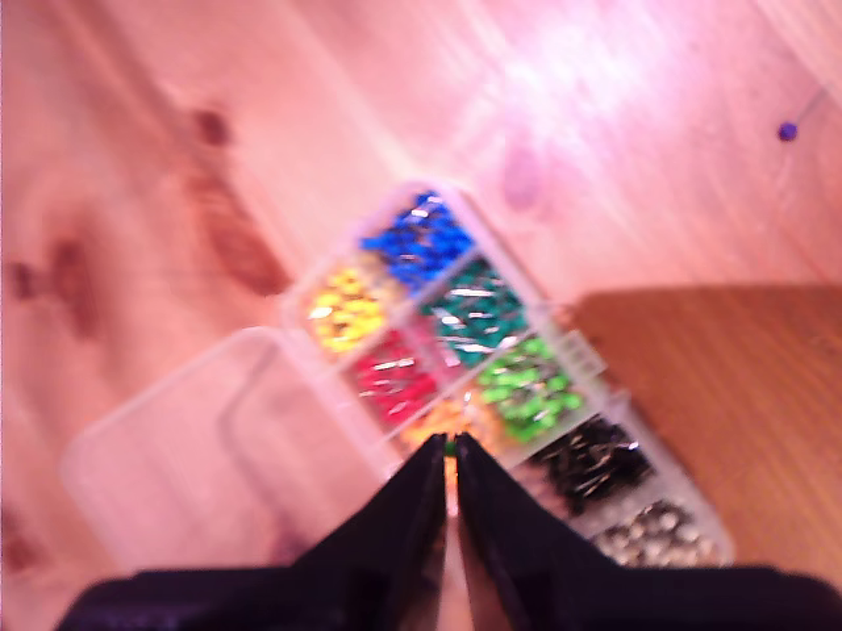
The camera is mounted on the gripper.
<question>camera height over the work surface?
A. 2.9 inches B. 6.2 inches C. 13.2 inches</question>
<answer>B</answer>
